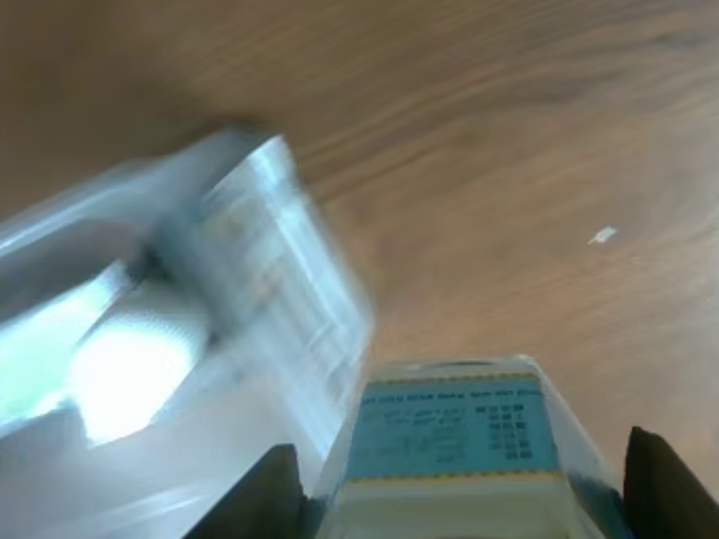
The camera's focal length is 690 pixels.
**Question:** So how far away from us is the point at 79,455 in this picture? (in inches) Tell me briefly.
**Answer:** 15.9 in.

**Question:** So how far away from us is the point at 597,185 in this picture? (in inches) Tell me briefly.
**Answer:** 10.7 in.

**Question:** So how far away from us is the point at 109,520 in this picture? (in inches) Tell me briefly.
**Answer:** 16.7 in.

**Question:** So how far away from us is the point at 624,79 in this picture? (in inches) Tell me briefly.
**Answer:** 9.8 in.

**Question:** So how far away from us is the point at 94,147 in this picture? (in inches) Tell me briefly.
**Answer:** 12.2 in.

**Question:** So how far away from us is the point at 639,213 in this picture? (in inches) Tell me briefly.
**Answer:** 10.7 in.

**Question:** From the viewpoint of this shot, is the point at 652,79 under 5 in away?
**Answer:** no

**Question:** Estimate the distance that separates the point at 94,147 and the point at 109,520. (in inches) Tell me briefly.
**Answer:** Just about 9.1 in.

